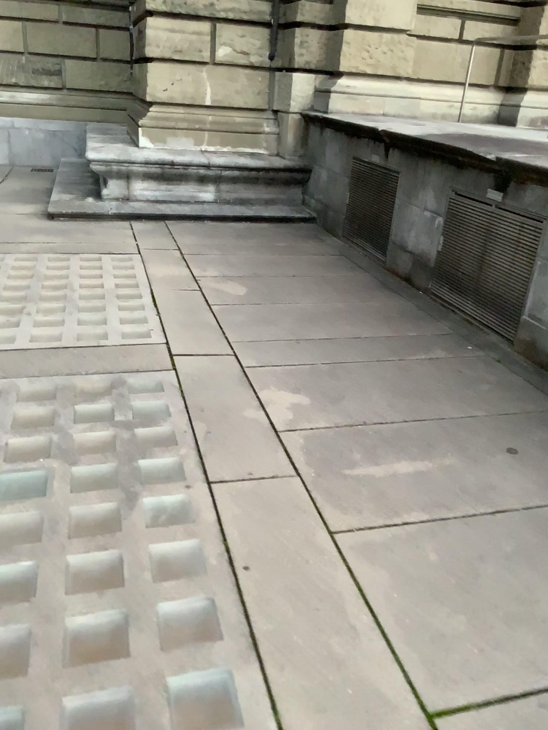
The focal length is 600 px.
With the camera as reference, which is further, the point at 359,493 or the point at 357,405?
the point at 357,405

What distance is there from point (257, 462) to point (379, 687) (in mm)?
1146

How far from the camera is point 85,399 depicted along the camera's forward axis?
3.05 metres

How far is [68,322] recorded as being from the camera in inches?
157

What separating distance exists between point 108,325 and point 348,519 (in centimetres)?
230

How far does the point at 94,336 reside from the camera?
380 cm

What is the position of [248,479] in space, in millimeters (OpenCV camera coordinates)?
(-103, 512, 2535)

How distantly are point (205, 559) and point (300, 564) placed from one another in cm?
33

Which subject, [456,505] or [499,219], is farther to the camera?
[499,219]

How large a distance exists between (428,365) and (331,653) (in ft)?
7.62

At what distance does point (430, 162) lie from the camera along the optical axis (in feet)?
16.2

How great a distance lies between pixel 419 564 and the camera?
2.13m

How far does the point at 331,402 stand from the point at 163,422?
0.90 metres

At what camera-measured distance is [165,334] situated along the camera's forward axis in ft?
12.9

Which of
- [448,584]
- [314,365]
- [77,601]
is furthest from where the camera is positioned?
[314,365]

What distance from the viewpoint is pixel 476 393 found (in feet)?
11.4

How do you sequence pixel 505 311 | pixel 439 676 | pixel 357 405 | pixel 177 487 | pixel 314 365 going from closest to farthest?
pixel 439 676 → pixel 177 487 → pixel 357 405 → pixel 314 365 → pixel 505 311

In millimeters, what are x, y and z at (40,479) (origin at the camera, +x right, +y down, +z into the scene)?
(-934, 490, 2424)

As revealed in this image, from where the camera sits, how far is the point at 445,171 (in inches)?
188

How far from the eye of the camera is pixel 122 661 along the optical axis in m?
1.69

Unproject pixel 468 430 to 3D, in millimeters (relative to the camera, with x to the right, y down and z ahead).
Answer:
(983, 371, 3047)

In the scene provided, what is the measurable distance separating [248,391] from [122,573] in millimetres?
1433

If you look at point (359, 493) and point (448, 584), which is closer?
point (448, 584)
